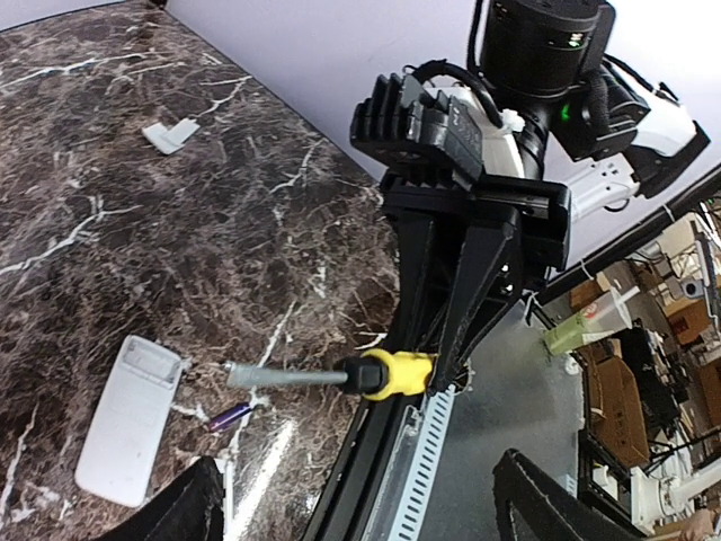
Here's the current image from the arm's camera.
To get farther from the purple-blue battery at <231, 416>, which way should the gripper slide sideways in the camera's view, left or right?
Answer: right
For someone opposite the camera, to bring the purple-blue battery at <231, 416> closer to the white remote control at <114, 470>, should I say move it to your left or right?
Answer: right
